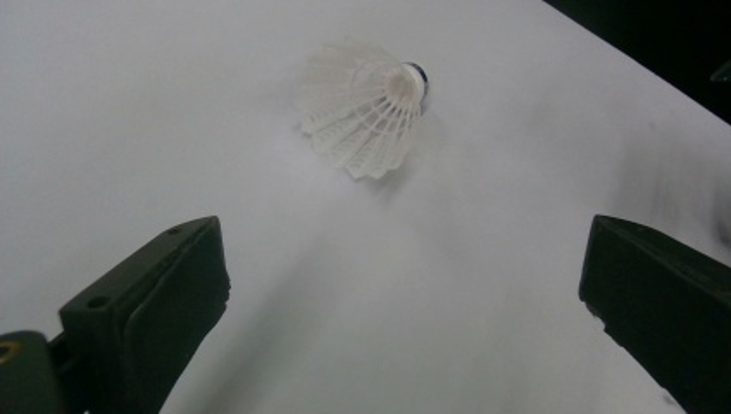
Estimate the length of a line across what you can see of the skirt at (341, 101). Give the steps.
Physical span ~ 7.1 cm
Edge pixels: (299, 83), (412, 133)
Span in the image = sqrt((412 - 299)**2 + (133 - 83)**2) = 124 px
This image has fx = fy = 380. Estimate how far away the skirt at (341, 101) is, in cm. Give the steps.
Depth = focal length * physical span / span in the image = 380 * 7.1 / 124 = 21.8 cm
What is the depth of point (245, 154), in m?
0.180
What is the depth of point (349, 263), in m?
0.167
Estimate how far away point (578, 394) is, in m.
0.167
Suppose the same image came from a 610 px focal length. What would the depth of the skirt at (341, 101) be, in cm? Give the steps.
Depth = focal length * physical span / span in the image = 610 * 7.1 / 124 = 34.9 cm
